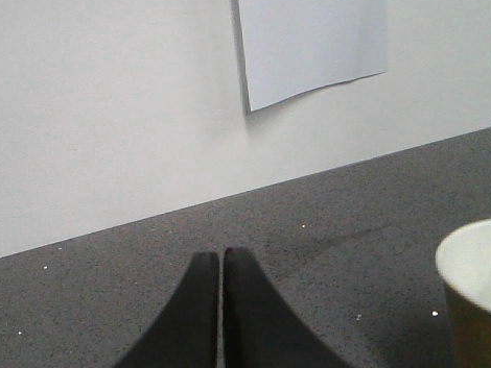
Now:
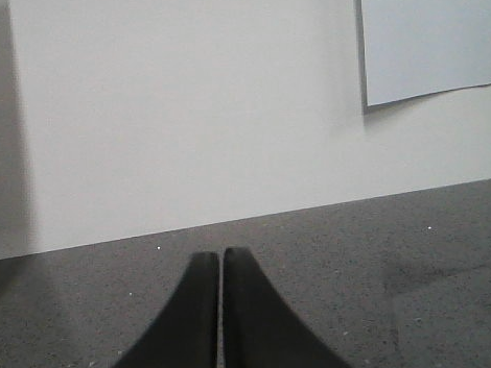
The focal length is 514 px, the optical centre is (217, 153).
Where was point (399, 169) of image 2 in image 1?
[276, 161]
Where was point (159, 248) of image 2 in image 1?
[46, 268]
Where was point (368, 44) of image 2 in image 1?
[243, 46]
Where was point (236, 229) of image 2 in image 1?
[125, 237]
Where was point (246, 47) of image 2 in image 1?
[121, 52]
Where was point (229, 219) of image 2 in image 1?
[116, 223]
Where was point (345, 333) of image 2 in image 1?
hidden
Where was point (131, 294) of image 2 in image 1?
[20, 333]
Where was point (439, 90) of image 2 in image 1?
[309, 87]
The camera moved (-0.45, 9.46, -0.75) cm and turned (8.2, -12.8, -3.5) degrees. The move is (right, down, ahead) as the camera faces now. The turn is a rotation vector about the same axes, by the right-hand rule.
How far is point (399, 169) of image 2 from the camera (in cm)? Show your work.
Same point in image 1: (276, 161)
Lens distortion: small
Corrected for the turn = (276, 161) rotated by (-8.2, 12.8, 3.5) degrees = (396, 245)
Disparity in y = 245 - 169 = 76 px
Pixels from centre = 245 - 153 = 92 px
Depth = (focal length * move down - pixels from centre * move ahead) / disparity = (514 * 9.46 - 92 * (-0.75)) / 76 = (4862.44 - (-69)) / 76 = 4931.44 / 76 = 64.9 cm
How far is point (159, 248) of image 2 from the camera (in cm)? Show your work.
Same point in image 1: (46, 268)
Lens distortion: small
Corrected for the turn = (46, 268) rotated by (-8.2, 12.8, 3.5) degrees = (154, 333)
Disparity in y = 333 - 248 = 85 px
Pixels from centre = 333 - 153 = 180 px
Depth = (focal length * move down - pixels from centre * move ahead) / disparity = (514 * 9.46 - 180 * (-0.75)) / 85 = (4862.44 - (-135)) / 85 = 4997.44 / 85 = 58.8 cm
